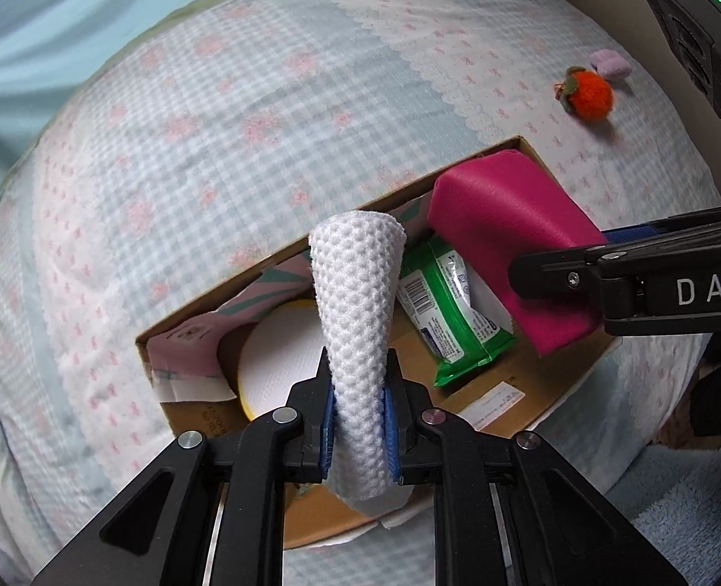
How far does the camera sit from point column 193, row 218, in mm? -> 280 millimeters
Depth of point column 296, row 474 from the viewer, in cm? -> 7.1 centimeters
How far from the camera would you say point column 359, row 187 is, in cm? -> 29.7 centimeters
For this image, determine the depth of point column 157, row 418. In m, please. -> 0.247 meters
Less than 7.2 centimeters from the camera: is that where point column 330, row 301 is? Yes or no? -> no
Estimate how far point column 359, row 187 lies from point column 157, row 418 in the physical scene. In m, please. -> 0.314 meters
